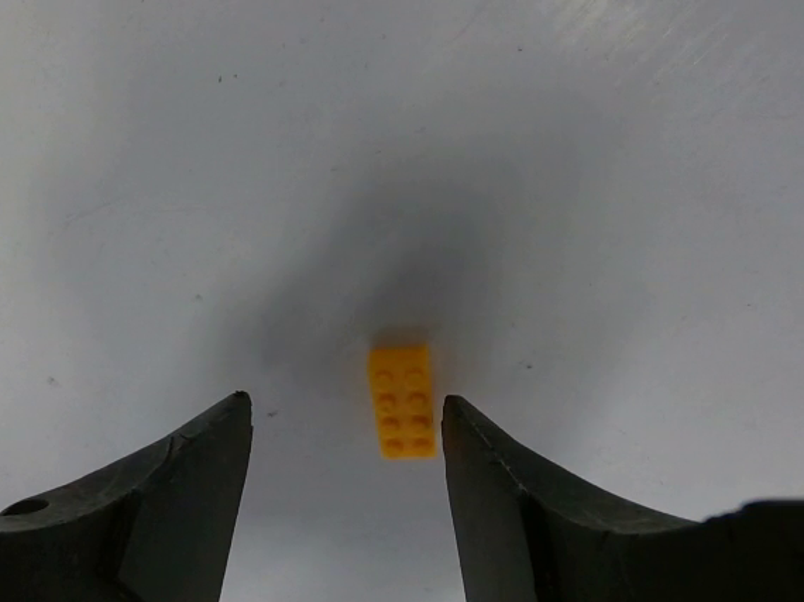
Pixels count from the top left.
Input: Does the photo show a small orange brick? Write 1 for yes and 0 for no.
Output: 1
